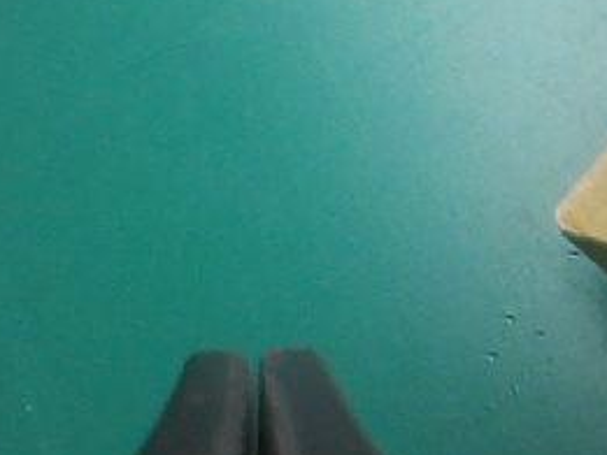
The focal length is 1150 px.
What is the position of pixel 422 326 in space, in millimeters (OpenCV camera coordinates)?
(40, 33, 391)

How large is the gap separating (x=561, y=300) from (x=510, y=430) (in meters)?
0.045

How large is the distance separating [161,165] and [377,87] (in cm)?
8.6

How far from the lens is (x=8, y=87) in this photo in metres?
0.453

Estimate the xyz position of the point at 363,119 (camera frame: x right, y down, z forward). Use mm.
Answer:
(22, -39, 409)

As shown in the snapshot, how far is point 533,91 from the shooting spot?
394 millimetres

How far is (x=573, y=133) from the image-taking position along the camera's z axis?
1.273ft

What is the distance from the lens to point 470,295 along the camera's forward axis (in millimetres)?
388

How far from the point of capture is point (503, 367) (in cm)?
38.2

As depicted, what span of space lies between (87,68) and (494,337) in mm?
187

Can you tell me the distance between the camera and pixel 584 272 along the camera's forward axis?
1.247 ft

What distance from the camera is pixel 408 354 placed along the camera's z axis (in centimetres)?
39.1

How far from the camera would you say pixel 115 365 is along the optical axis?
41.9 centimetres

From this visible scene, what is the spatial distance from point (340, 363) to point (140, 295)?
0.079 m

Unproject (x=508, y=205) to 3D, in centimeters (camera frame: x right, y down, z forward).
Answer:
(6.8, -0.8, 39.0)

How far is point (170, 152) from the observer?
0.428 meters

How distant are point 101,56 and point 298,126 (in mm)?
88

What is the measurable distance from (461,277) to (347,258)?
0.130 feet
